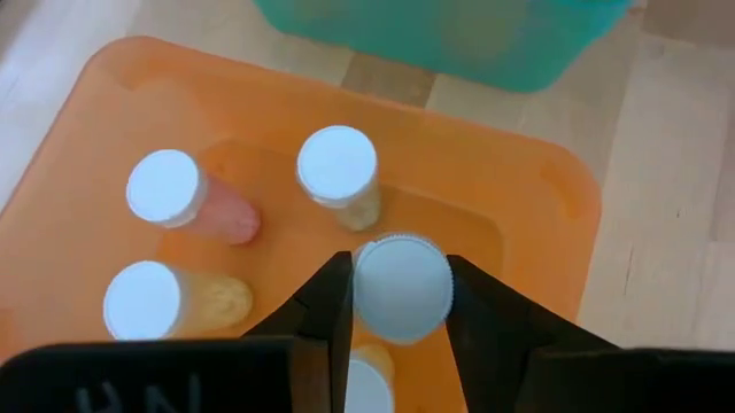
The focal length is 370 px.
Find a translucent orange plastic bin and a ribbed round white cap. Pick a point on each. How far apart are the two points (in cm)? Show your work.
Translucent orange plastic bin: pixel (528, 218), depth ≈ 17.5 cm
Ribbed round white cap: pixel (400, 289), depth ≈ 9.5 cm
Difference across the image ≈ 6.9 cm
Depth difference = 17.5 - 9.5 = 8.0 cm
Straight-line distance = √(difference across the image² + depth difference²) = √(6.9² + 8.0²) = 10.6 cm
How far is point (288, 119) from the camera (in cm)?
15.4
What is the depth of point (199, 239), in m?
0.188
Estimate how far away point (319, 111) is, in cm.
13.8
